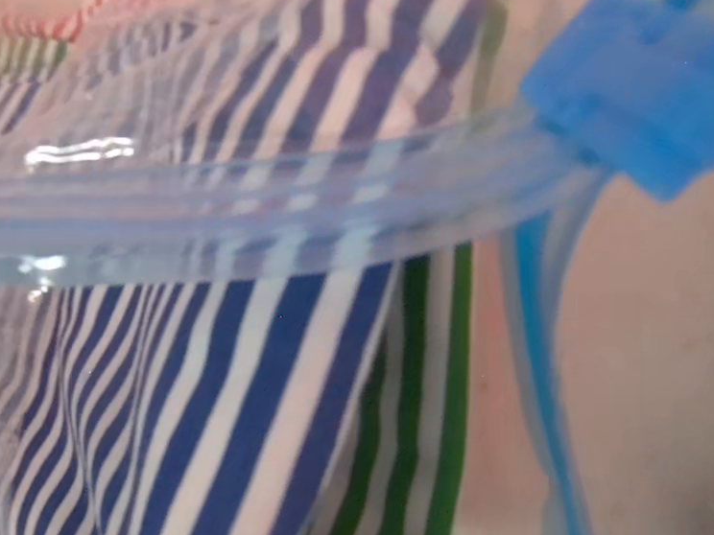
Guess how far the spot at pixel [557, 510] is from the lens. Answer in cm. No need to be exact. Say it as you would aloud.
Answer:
Sixteen centimetres.
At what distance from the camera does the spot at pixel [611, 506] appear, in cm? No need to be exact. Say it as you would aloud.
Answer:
Sixteen centimetres.
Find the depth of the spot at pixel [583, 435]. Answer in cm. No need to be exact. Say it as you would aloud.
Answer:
Sixteen centimetres.
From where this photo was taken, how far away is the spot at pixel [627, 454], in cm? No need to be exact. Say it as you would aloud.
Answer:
Sixteen centimetres.
